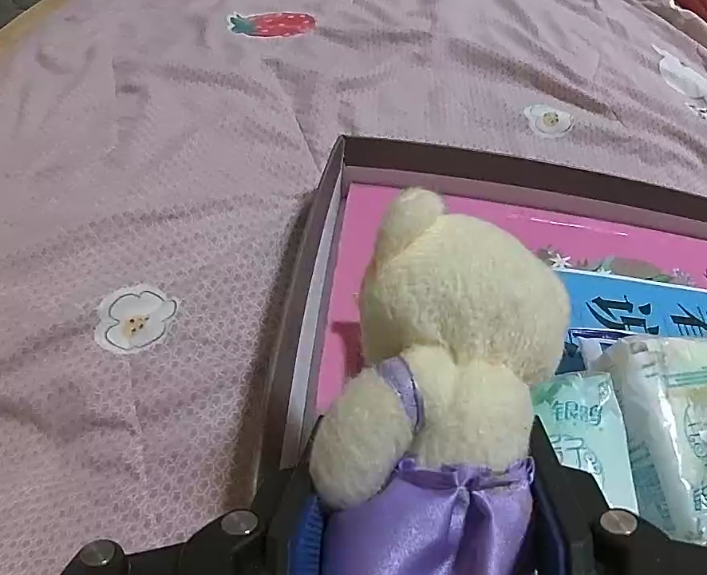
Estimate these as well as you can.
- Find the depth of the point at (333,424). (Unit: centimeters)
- That's 9.1 cm.
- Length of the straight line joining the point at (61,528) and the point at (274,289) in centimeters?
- Looks like 13.1 cm.
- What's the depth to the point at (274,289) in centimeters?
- Approximately 20.8 cm.
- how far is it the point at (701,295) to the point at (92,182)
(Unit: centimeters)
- The distance is about 34.1 cm.
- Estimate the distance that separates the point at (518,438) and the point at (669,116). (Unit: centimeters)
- Roughly 38.4 cm in a straight line.
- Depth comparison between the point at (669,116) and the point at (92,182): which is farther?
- The point at (669,116) is more distant.
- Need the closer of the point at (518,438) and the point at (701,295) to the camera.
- Pretty sure it's the point at (518,438).
